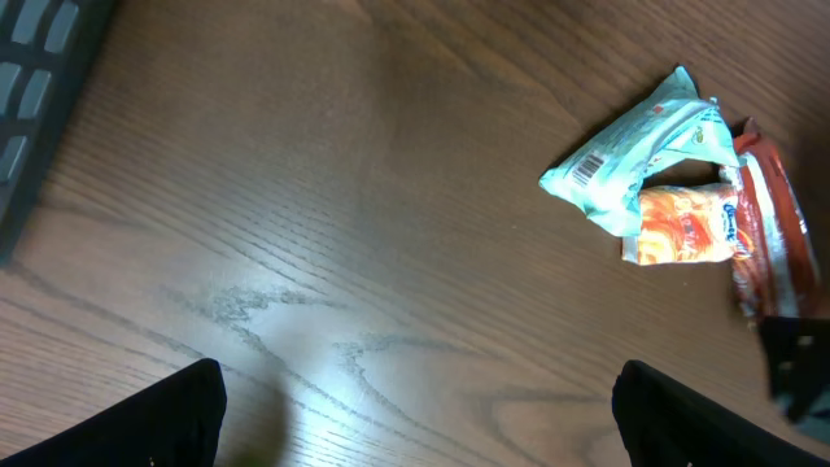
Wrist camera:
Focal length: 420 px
Looking through the wrist camera, the vertical separation between the gripper's forward line and the green packet @ <672, 130> is 1.6cm up.
Measured along the approach axis, the fingertips are short of the green packet @ <672, 130> by 19.3cm.
